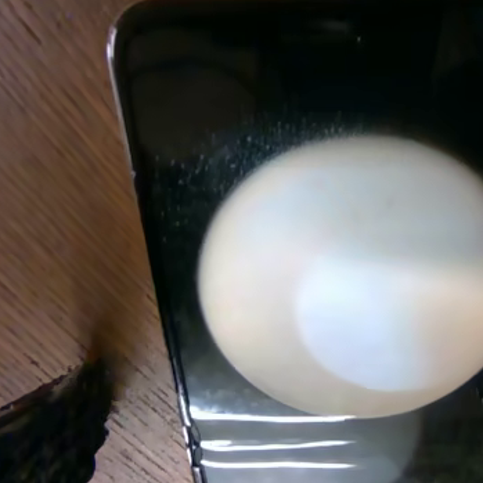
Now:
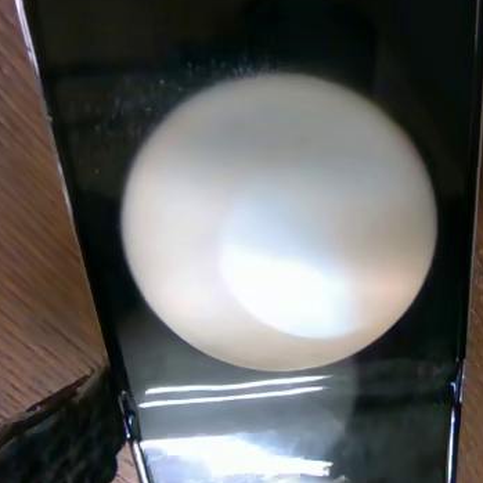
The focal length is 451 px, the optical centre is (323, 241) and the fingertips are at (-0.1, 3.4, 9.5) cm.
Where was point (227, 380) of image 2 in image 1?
[288, 421]
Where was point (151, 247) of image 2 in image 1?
[225, 290]
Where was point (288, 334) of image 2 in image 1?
[354, 384]
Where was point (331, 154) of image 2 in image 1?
[421, 217]
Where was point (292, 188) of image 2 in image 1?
[377, 249]
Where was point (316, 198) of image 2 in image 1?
[401, 260]
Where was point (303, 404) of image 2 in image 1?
[362, 448]
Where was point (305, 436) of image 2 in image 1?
[361, 477]
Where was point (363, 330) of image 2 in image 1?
[431, 387]
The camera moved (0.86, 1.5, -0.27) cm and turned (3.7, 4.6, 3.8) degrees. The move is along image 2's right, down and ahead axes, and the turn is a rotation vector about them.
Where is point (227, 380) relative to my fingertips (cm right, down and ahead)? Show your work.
Same point in image 1: (288, 421)
Lens distortion: small
With the camera's turn undone = (288, 421) rotated by (-3.7, -4.6, -3.8) degrees = (263, 461)
Parallax in y = 461 − 380 = 81 px
Pixels from centre = 461 − 241 = 220 px
Depth = (focal length × move down − pixels from centre × move ahead) ÷ parallax = (451 × 1.5 − 220 × (-0.27)) ÷ 81 = (676.5 − (-59.4)) ÷ 81 = 735.9 ÷ 81 = 9.1 cm
Right of the camera = (x − centre x) × depth ÷ focal length = (227 − 323) × 9.1 ÷ 451 = -1.9 cm
Down from the camera = (y − centre y) × depth ÷ focal length = (380 − 241) × 9.1 ÷ 451 = 2.8 cm
Offset = (right, down, depth) − fingertips = (-1.9, 2.8, 9.1) − (-0.1, 3.4, 9.5) = (-1.8, -0.6, -0.4) cm
Would closing now pinch that exact spot? yes
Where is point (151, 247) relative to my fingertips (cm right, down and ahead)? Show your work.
Same point in image 1: (225, 290)
Lens distortion: small
With the camera's turn undone = (225, 290) rotated by (-3.7, -4.6, -3.8) degrees = (190, 329)
Parallax in y = 329 − 247 = 82 px
Pixels from centre = 329 − 241 = 88 px
Depth = (focal length × move down − pixels from centre × move ahead) ÷ parallax = (451 × 1.5 − 88 × (-0.27)) ÷ 82 = (676.5 − (-23.76)) ÷ 82 = 700.26 ÷ 82 = 8.5 cm
Right of the camera = (x − centre x) × depth ÷ focal length = (151 − 323) × 8.5 ÷ 451 = -3.2 cm
Down from the camera = (y − centre y) × depth ÷ focal length = (247 − 241) × 8.5 ÷ 451 = 0.1 cm
Offset = (right, down, depth) − fingertips = (-3.2, 0.1, 8.5) − (-0.1, 3.4, 9.5) = (-3.1, -3.3, -1.0) cm
Would closing now pinch that exact spot? no
